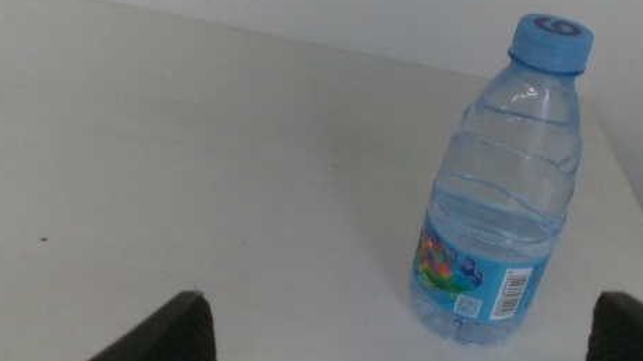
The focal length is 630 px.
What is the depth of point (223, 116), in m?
0.468
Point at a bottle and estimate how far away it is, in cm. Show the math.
Location: (504, 180)
Edge pixels: (442, 161), (570, 197)
Apparent span = √((570 - 442)² + (197 - 161)²) = 133 px
Real span ≈ 5.8 cm
Distance = focal length × real span / apparent span = 630 × 5.8 / 133 = 27.5 cm
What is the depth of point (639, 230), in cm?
44.7
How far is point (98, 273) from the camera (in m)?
0.318
